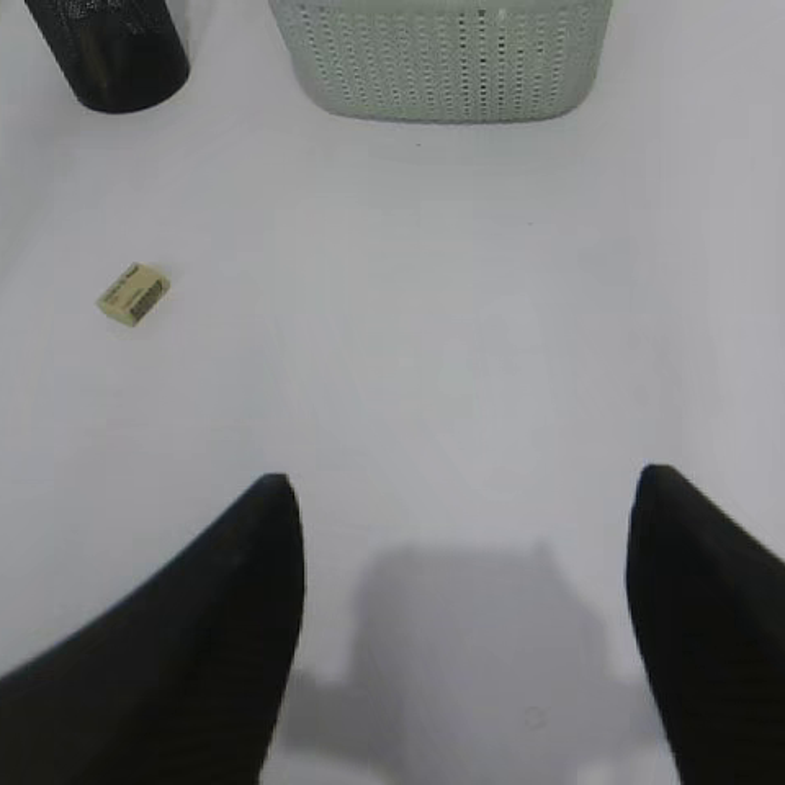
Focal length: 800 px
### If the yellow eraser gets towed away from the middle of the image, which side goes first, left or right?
left

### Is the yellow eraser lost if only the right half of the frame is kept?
yes

